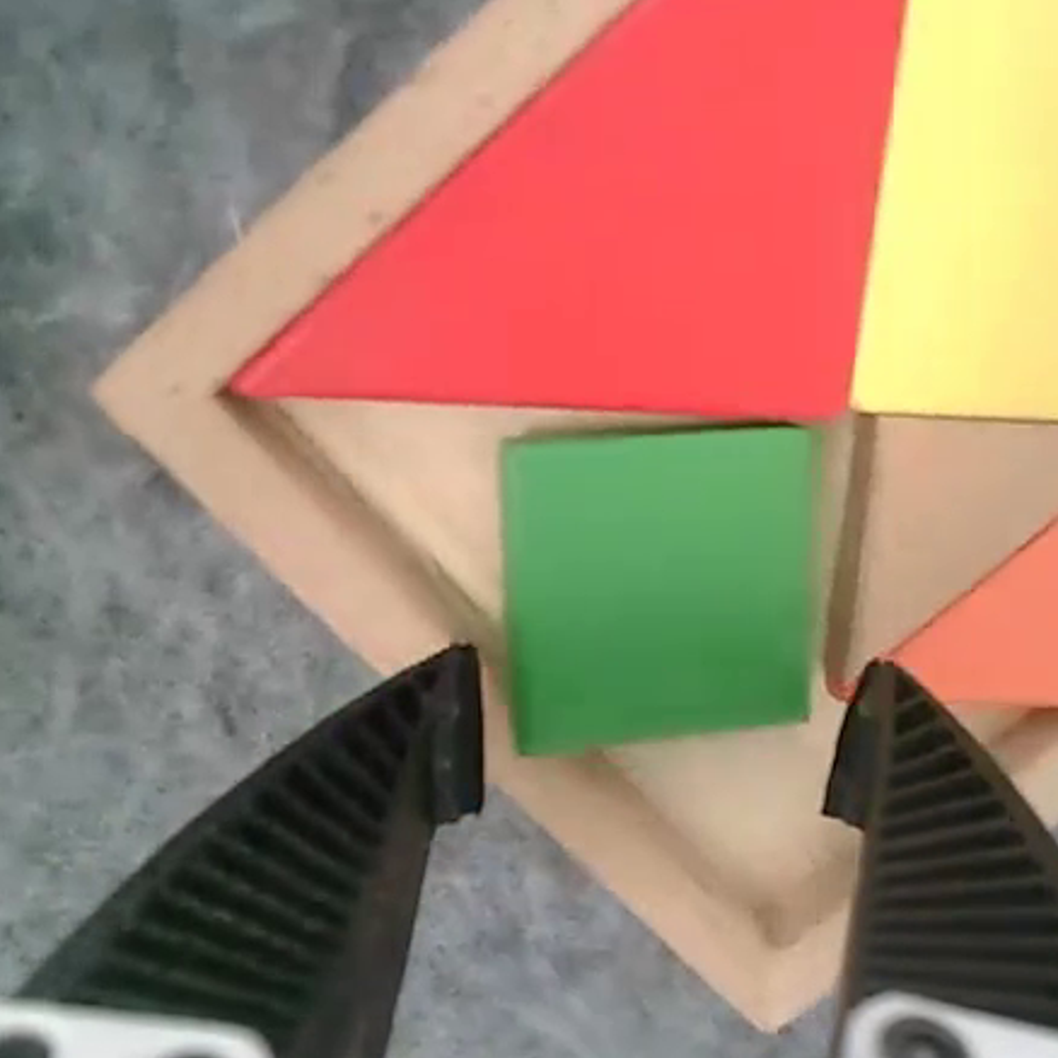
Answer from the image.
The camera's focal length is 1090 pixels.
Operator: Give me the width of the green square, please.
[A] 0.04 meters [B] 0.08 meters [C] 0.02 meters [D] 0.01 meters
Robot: A
